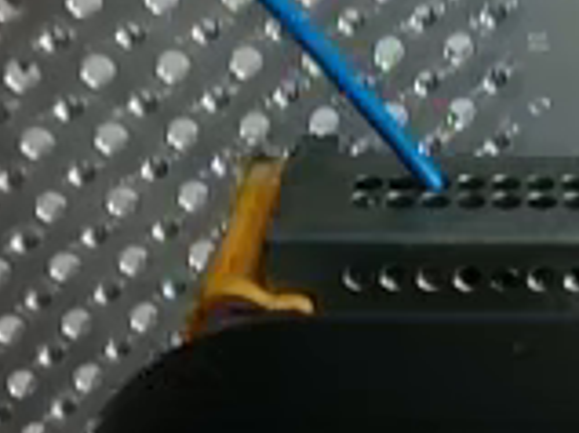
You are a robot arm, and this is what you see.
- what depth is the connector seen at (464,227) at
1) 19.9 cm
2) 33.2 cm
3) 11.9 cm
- 3) 11.9 cm
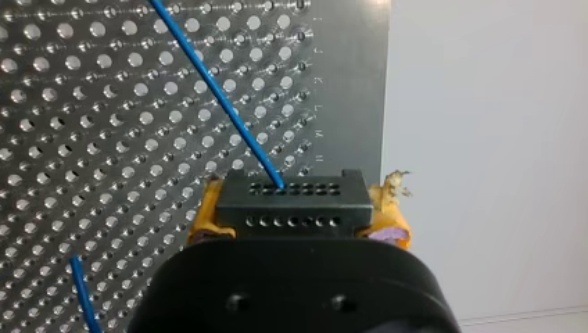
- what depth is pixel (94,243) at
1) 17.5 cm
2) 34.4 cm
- 2) 34.4 cm
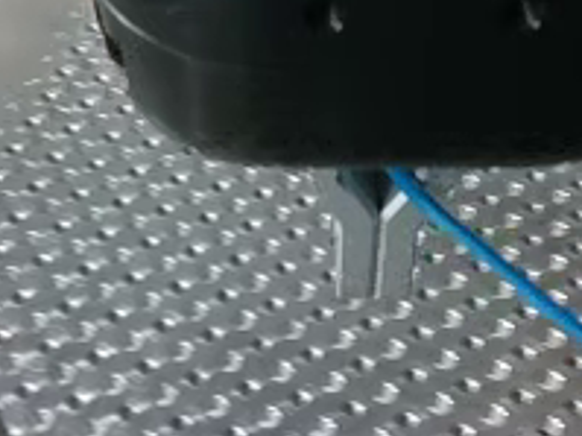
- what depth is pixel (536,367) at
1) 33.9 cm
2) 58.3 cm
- 1) 33.9 cm
